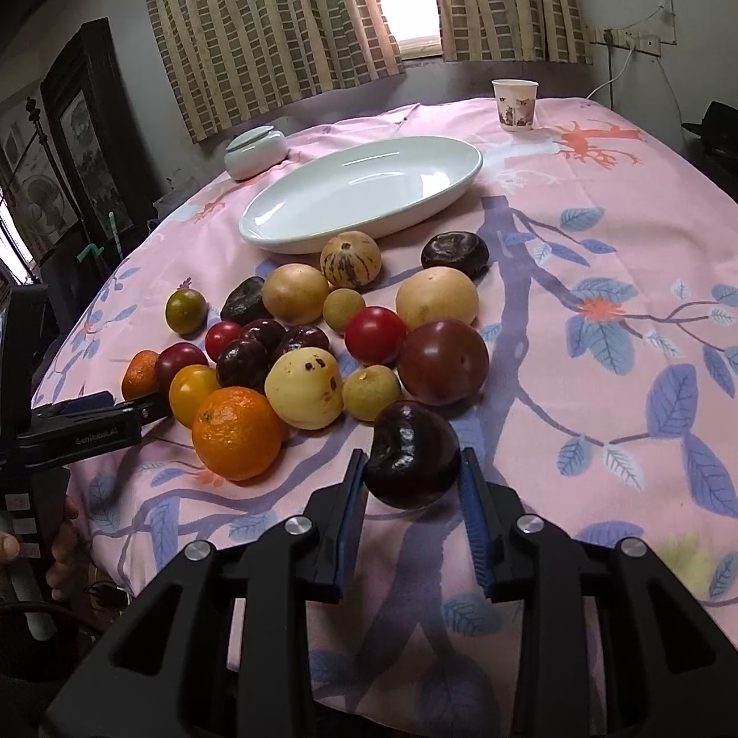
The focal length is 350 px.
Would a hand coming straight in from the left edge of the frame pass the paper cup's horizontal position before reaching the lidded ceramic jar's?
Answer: no
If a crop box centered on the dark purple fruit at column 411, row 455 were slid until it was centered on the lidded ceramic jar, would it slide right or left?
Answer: left
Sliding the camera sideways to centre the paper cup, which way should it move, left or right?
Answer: right
